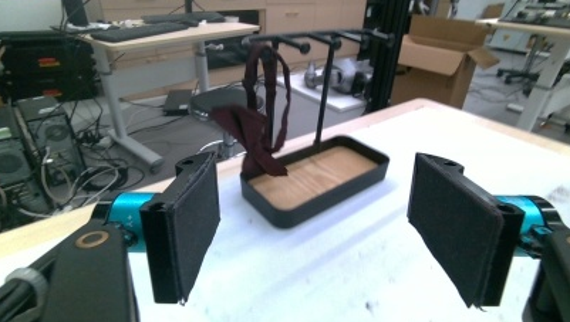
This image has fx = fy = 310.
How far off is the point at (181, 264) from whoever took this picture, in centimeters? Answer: 7.4
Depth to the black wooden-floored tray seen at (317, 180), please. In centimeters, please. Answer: 41.9
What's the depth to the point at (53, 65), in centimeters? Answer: 216.1
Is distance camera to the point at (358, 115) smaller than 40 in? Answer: No
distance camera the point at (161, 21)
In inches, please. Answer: 61.0
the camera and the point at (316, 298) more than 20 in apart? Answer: No
